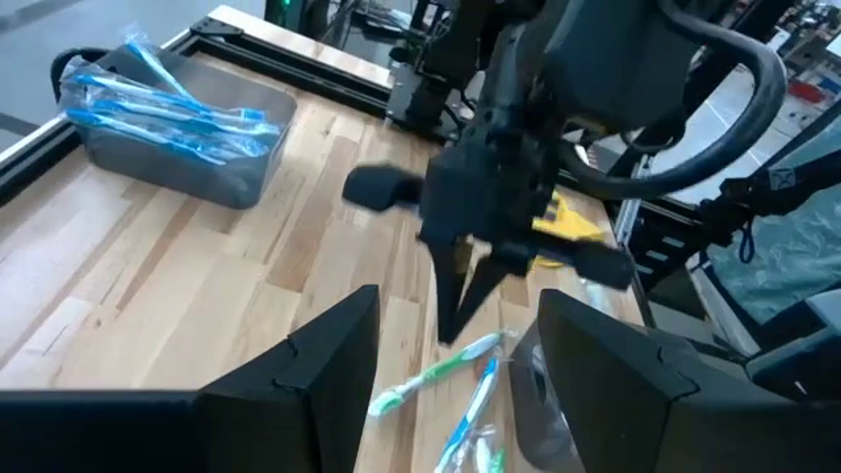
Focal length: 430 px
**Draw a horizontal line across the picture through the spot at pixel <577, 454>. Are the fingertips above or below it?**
above

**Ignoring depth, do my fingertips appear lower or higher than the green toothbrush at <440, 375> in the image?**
higher

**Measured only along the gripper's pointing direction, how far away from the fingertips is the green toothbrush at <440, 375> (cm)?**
25.7 cm

